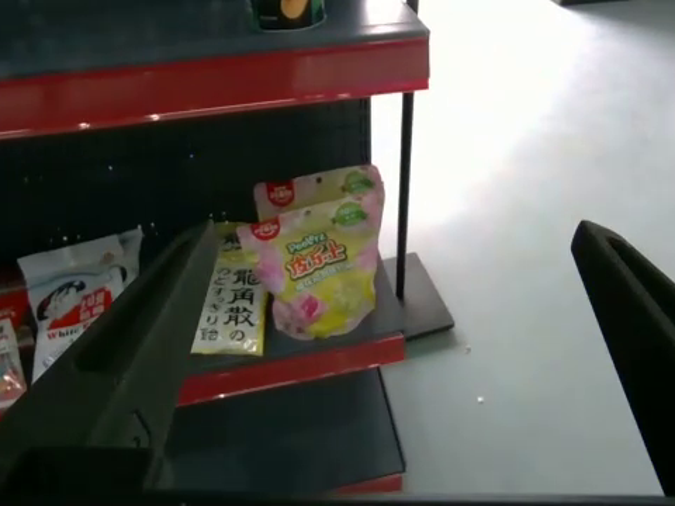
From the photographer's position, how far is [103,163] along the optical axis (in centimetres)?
72.9

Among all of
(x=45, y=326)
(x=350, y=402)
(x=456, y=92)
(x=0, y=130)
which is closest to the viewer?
(x=0, y=130)

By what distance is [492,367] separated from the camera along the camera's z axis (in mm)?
1261

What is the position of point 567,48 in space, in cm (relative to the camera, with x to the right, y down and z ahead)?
(126.4, -112.2, 246.8)

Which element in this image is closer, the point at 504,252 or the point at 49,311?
the point at 49,311

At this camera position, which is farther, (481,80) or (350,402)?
(481,80)

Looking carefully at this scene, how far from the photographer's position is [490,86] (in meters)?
2.211

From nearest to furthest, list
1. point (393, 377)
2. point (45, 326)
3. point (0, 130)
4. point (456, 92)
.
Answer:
point (0, 130) < point (45, 326) < point (393, 377) < point (456, 92)

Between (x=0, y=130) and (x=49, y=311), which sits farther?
(x=49, y=311)

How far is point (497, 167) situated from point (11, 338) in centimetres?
167.1

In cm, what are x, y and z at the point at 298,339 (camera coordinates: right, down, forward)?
(-5.4, 12.5, 66.6)

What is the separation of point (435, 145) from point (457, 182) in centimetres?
24.0

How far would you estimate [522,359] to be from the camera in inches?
50.22

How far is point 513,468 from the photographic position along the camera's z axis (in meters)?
1.089

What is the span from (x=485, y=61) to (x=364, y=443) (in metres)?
2.126

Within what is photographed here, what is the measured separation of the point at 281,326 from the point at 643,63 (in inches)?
103.64

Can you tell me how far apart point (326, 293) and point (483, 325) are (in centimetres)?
87.4

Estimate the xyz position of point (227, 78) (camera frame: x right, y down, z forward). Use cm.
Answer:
(-8.1, -13.0, 34.8)

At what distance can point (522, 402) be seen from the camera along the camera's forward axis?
3.922 ft

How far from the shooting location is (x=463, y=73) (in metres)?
2.300

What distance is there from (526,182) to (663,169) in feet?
1.936

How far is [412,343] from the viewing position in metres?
1.310

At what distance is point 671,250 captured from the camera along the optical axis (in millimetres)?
1542
